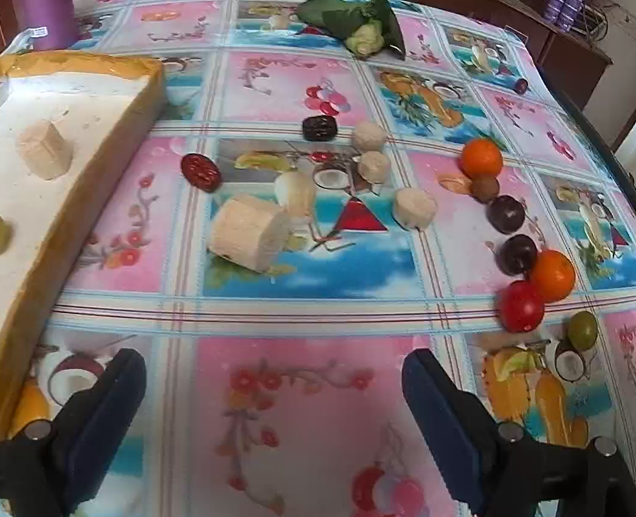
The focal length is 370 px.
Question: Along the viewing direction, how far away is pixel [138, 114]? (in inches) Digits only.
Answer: 8.3

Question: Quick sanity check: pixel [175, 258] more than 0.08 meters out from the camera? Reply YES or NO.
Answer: YES.

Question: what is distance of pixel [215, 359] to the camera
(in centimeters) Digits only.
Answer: 16.7

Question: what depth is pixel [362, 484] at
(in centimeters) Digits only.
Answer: 14.6

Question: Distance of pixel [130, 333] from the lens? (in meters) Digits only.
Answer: 0.165

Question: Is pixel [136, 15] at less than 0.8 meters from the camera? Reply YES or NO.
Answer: YES.

